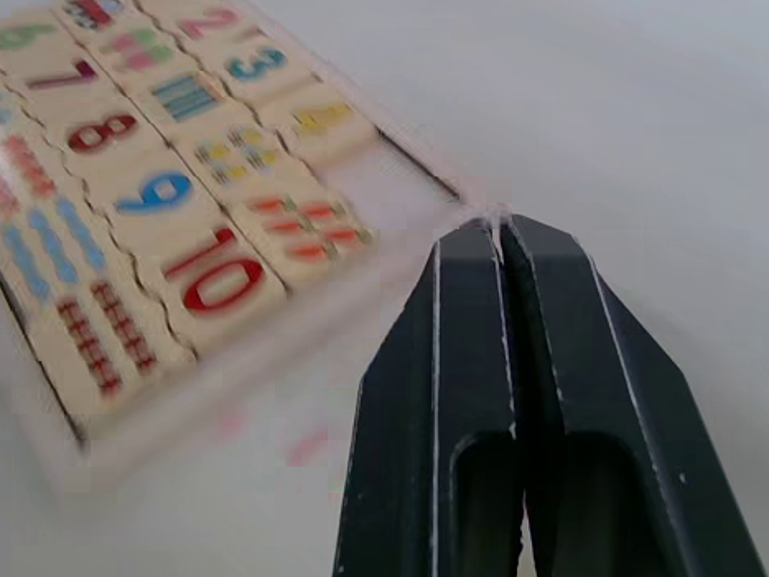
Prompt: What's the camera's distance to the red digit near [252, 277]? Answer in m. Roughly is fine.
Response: 0.17 metres

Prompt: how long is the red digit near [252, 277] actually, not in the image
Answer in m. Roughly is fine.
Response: 0.02 metres

